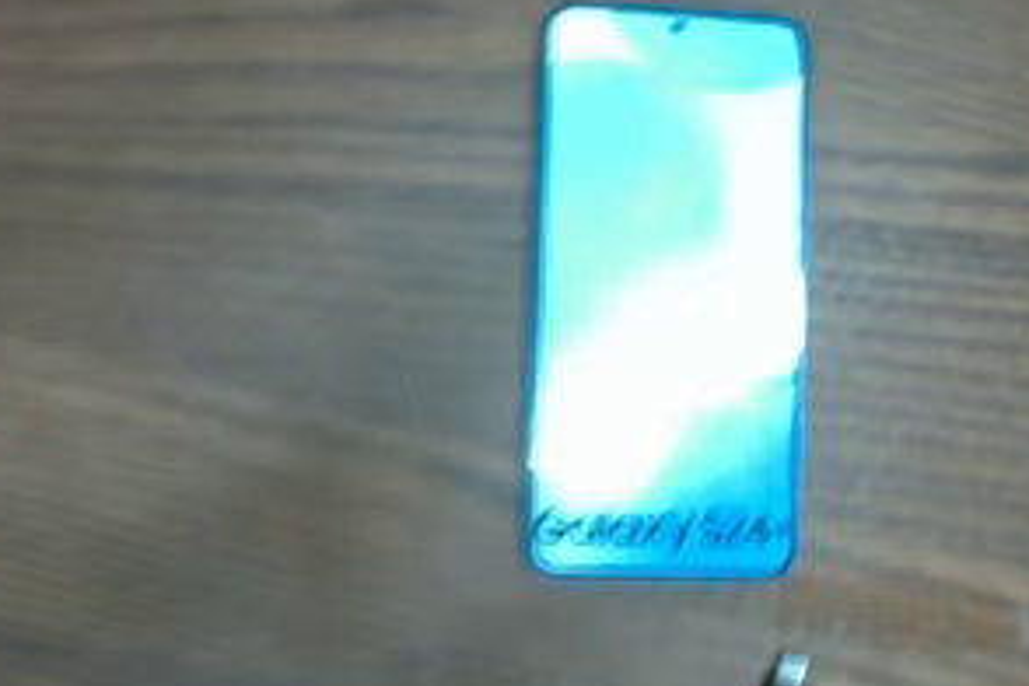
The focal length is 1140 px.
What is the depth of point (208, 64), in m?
0.31
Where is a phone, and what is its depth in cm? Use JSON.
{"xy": [673, 159], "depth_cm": 31.4}
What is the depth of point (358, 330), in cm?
31.0
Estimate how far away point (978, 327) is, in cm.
33.3
